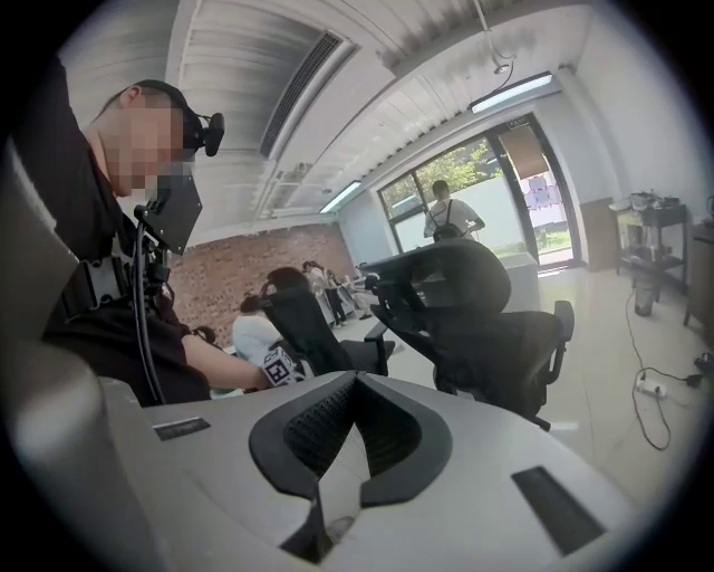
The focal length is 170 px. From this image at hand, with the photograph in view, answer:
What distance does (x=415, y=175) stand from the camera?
185.44 inches

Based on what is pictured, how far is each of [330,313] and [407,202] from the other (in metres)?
4.488

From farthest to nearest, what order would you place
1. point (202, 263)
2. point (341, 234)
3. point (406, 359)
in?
point (341, 234), point (202, 263), point (406, 359)

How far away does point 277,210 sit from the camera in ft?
15.656

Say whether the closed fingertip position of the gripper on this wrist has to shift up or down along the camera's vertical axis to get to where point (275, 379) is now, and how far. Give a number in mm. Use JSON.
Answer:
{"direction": "down", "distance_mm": 291}

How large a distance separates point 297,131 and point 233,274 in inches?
159.75

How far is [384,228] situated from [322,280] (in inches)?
111.81

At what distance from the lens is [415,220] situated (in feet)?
17.126

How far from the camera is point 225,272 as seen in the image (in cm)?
421.6

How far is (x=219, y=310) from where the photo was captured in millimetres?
3968

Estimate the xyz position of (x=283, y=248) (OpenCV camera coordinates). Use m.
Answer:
(-2.266, -1.196, 5.493)

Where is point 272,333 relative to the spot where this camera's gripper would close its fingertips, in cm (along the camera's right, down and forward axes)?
(-106.0, 63.7, 205.2)

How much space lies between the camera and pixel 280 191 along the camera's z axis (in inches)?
167.48

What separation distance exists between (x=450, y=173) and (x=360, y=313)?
17.864 ft

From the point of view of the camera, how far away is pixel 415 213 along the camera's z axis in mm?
5134

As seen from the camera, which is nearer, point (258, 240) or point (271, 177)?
point (271, 177)

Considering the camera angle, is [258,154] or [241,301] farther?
[241,301]

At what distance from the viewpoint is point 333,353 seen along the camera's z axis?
107.0 centimetres

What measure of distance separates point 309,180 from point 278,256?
8.499ft

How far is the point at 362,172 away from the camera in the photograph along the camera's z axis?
16.052 ft

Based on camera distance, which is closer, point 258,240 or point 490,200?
point 490,200

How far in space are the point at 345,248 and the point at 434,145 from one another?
5.008 metres

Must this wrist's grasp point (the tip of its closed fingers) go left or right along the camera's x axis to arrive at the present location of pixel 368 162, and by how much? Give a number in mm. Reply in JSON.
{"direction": "right", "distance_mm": 563}

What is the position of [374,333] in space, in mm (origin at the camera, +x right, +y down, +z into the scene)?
(182, 377, 1233)

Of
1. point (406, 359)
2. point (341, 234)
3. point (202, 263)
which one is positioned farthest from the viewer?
point (341, 234)

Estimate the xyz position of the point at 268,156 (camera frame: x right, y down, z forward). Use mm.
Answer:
(-1399, -2166, 2317)

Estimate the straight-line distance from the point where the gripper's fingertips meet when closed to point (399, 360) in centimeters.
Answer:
298.7
